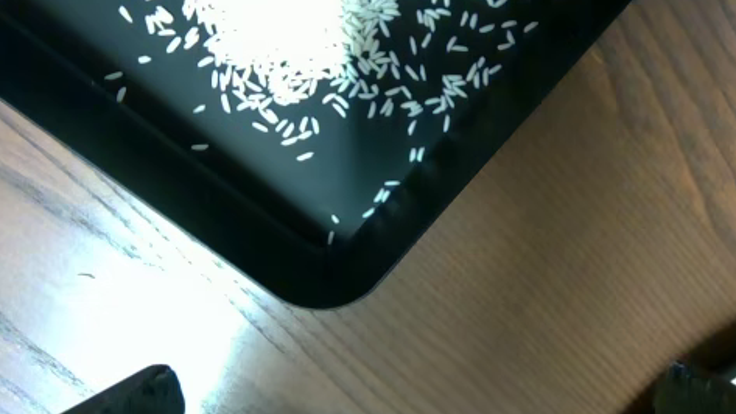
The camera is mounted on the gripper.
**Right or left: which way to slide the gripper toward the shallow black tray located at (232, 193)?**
left

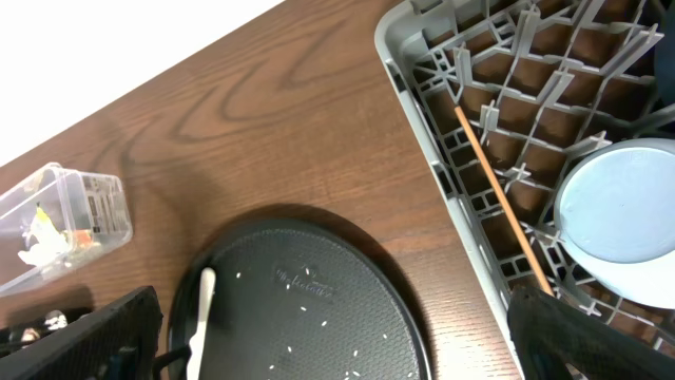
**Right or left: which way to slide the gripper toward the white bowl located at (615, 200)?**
right

